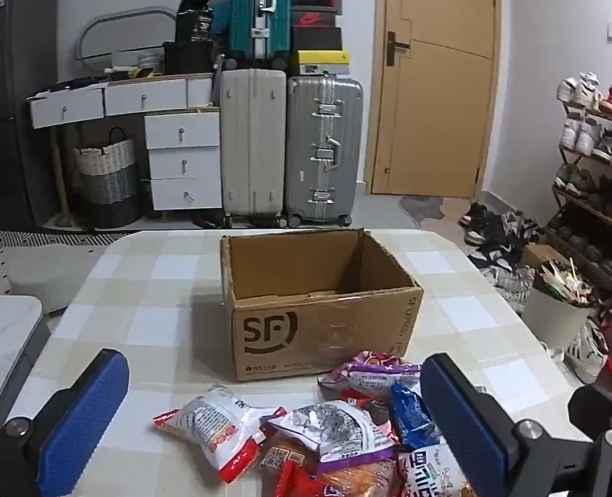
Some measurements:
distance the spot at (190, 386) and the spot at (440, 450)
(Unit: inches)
10.5 in

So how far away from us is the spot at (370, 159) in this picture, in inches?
89.5 in

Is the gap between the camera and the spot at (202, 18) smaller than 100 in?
yes

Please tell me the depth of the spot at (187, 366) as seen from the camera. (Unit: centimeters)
37.6 cm

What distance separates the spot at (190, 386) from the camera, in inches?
13.8 in

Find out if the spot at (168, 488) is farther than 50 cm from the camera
no

